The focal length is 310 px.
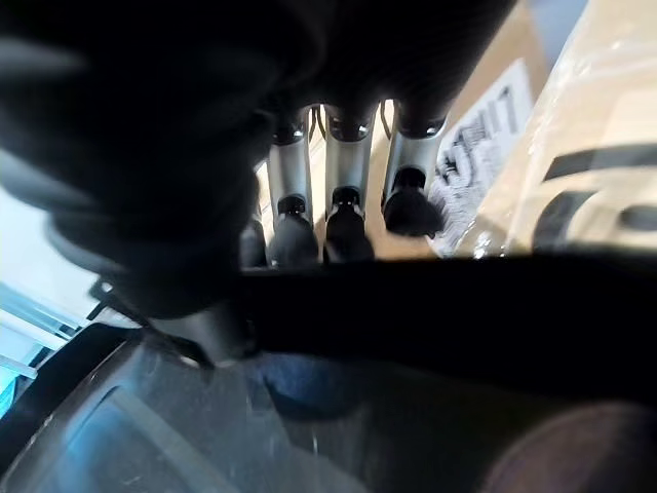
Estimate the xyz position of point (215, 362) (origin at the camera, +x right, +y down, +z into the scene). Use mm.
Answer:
(-31, 31, 94)

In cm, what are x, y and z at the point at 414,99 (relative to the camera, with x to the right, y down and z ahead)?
(2.4, -4.1, 7.9)

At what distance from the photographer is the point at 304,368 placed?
10.5 centimetres

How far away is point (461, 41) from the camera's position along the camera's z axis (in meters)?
0.075

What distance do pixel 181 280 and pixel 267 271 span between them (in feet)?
0.106

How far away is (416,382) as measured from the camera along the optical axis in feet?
0.362

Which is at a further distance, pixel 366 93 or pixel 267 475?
pixel 267 475

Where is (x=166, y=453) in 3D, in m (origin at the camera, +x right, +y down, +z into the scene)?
(-0.078, 0.100, 0.159)

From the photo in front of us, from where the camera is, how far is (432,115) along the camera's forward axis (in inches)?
3.66

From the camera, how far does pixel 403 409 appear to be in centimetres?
10.6

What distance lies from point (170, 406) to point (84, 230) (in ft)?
0.379

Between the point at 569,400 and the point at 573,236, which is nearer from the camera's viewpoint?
the point at 569,400

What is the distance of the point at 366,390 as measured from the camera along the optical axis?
0.113 metres

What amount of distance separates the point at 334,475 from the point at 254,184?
0.083 m

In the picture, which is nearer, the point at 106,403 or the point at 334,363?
the point at 334,363

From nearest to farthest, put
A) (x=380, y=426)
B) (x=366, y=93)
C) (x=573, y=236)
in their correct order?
1. (x=366, y=93)
2. (x=380, y=426)
3. (x=573, y=236)

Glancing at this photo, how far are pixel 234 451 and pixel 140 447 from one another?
0.251 ft

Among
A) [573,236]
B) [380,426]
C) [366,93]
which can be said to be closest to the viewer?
[366,93]

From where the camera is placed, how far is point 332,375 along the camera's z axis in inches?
4.54

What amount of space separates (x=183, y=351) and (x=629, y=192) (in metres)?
0.187

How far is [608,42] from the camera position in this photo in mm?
124

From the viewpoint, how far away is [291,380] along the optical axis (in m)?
0.104
